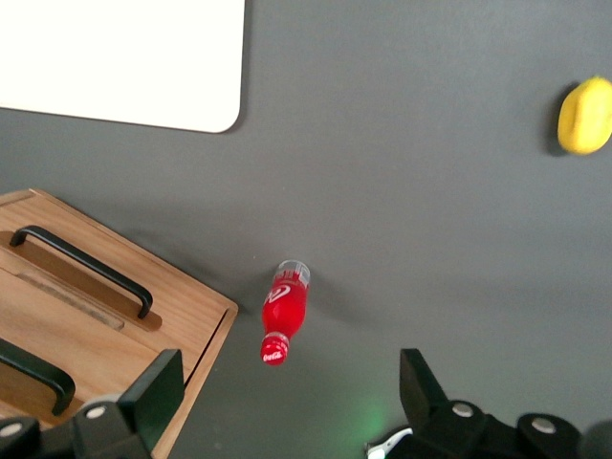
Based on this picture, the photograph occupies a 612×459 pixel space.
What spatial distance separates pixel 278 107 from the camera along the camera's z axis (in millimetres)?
470

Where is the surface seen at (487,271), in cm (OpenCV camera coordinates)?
(25.7, 6.0, 53.3)

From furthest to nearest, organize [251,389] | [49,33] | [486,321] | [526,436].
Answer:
[251,389]
[486,321]
[49,33]
[526,436]

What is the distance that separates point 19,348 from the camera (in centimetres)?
28.8

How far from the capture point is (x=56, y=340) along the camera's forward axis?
1.124ft

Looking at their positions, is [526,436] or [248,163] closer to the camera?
[526,436]

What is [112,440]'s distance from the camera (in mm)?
82

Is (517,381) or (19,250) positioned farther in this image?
(517,381)

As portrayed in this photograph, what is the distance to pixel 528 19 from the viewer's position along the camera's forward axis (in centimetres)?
42.5

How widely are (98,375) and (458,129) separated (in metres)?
0.485

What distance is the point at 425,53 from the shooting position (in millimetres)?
442

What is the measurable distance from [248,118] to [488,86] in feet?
0.992

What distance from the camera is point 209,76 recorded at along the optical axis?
0.457m

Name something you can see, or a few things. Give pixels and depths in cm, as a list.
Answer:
- bottle (285, 311): 42.7 cm

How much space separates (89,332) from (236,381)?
30.6cm

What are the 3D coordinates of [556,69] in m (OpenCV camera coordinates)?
(0.297, -0.194, 0.441)

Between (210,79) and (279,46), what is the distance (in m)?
0.095

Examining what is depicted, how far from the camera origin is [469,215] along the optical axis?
0.506 metres
